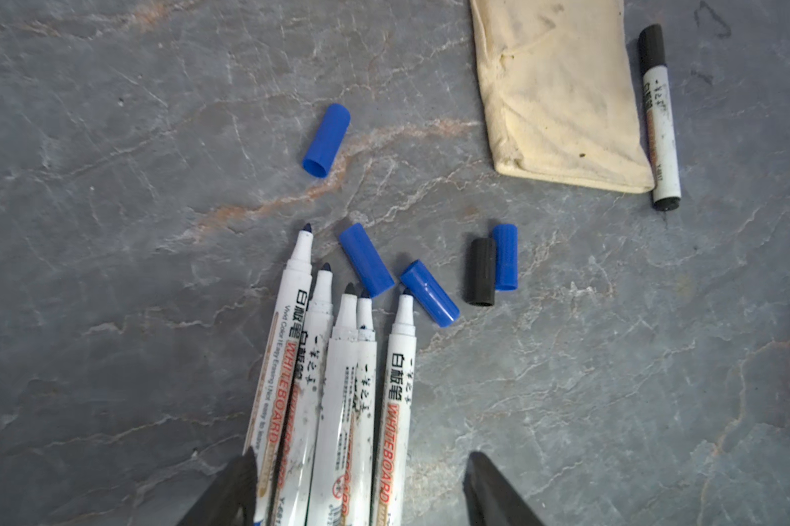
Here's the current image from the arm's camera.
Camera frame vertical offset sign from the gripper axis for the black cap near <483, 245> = up
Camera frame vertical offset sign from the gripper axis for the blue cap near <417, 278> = up
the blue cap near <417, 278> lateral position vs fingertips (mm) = right 35
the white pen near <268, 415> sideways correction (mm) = left 34
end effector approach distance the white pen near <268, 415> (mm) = 42
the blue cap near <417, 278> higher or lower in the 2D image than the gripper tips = higher
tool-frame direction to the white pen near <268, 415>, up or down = down
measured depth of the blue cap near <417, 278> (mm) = 171
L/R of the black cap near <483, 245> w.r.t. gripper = right
